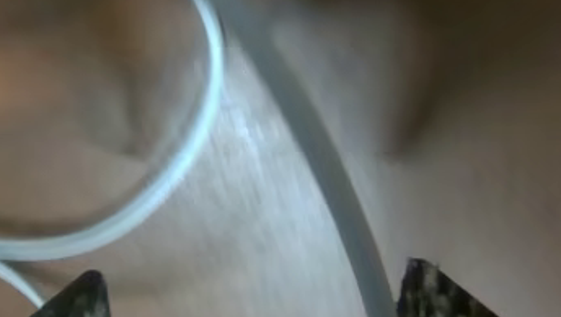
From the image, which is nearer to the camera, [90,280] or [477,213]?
[90,280]

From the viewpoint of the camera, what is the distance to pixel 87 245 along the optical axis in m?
0.13

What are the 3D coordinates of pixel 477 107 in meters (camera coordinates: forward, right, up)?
(0.107, 0.039, 0.010)

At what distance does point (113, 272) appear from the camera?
13.4cm

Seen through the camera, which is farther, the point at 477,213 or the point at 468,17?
the point at 477,213

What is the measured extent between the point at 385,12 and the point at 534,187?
0.05 m

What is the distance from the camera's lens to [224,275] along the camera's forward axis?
13.5 centimetres

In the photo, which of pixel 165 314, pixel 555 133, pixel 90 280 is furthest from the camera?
pixel 165 314

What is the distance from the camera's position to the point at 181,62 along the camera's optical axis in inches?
3.93

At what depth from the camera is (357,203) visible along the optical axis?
0.398 feet

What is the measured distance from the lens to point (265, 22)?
9.6 cm

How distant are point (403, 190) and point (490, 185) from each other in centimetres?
1.9

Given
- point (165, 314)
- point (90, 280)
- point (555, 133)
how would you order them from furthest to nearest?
point (165, 314), point (555, 133), point (90, 280)

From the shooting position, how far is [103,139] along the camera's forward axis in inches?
4.33

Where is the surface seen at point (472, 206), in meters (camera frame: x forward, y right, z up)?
(0.123, 0.043, -0.011)

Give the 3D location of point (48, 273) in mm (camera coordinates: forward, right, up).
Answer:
(134, -60, -30)

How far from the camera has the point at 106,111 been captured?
106 millimetres

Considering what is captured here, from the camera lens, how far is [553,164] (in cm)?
11.6

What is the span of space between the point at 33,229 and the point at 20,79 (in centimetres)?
4.1

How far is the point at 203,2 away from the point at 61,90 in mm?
35

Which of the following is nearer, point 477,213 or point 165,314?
point 477,213

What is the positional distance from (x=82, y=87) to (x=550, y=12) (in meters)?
0.09
